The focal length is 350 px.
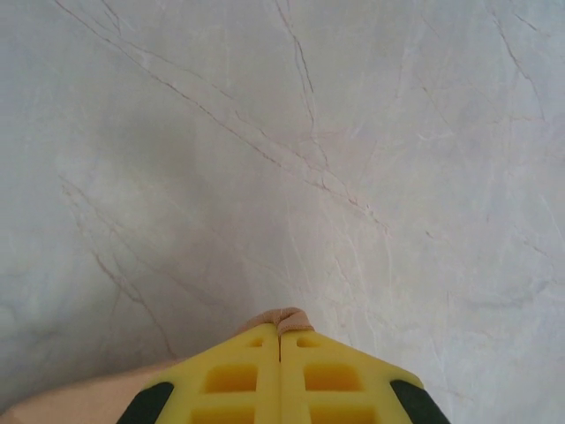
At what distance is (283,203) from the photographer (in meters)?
0.133

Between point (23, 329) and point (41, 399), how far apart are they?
25mm

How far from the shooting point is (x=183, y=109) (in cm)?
11.5

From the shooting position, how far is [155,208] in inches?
4.64

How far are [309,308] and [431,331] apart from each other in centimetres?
7.1

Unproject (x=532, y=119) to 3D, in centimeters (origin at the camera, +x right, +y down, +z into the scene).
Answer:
(12.5, -4.6, 16.8)

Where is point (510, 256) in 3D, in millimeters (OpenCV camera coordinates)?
(122, 23, 180)

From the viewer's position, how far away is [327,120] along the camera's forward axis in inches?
5.22

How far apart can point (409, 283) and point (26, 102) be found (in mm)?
161

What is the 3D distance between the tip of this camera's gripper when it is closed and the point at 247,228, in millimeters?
49

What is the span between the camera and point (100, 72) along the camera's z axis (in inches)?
4.15

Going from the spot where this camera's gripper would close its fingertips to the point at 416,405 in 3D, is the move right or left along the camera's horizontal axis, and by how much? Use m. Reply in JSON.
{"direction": "right", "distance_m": 0.022}

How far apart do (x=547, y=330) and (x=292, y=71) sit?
0.687 feet

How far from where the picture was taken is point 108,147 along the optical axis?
11.0 centimetres

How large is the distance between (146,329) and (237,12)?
4.51 inches

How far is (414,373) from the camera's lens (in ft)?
0.565

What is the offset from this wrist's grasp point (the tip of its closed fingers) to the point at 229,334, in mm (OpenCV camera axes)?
(-20, 12, 42)

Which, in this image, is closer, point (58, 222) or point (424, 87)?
point (58, 222)

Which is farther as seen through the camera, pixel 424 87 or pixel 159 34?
pixel 424 87

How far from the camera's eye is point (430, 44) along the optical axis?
14.2cm

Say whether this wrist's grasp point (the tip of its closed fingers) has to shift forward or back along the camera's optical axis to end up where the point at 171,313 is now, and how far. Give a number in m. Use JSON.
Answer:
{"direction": "forward", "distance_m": 0.033}

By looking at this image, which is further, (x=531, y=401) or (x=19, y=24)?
(x=531, y=401)

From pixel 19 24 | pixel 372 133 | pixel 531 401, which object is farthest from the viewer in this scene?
pixel 531 401

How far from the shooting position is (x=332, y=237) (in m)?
0.143

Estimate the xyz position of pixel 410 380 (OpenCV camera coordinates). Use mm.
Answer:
(25, 31, 64)

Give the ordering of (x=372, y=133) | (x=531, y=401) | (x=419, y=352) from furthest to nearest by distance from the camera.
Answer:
1. (x=531, y=401)
2. (x=419, y=352)
3. (x=372, y=133)

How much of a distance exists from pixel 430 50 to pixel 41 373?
0.620 ft
